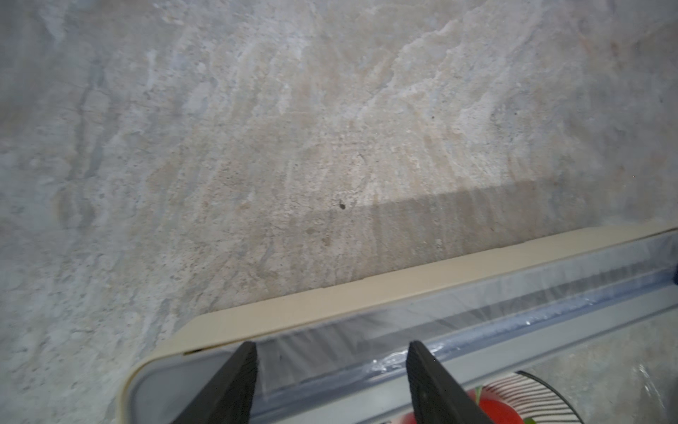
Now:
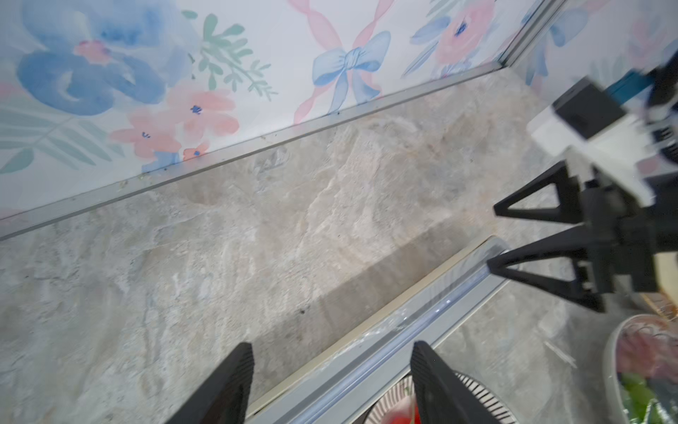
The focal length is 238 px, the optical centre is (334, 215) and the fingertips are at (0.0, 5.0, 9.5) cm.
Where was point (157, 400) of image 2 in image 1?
[80, 237]
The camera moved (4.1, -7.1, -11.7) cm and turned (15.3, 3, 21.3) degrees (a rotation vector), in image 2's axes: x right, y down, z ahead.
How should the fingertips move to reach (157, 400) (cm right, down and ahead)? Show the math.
Same point in image 1: (80, 237)
Lens distortion: small
With the camera's turn undone = (80, 237) rotated by (-15.3, -3, -21.3) degrees = (60, 422)
Shift in x = 60 − 157 = -97 px
Pixels from centre = 60 − 334 = -274 px
Depth = (focal length × move right − pixels from centre × move ahead) / shift = (238 × 4.1 − (-274) × (-11.7)) / (-97) = (975.8 − 3205.8) / (-97) = -2230 / (-97) = 23.0 cm
Right of the camera ≈ -17.1 cm
Down from the camera ≈ 16.8 cm
From the fingertips = (right, down, depth) − fingertips = (-17.1, 16.8, 23.0) − (0.0, 5.0, 9.5) = (-17.1, 11.8, 13.5) cm
If I closed now, would that point be between the fingertips? no
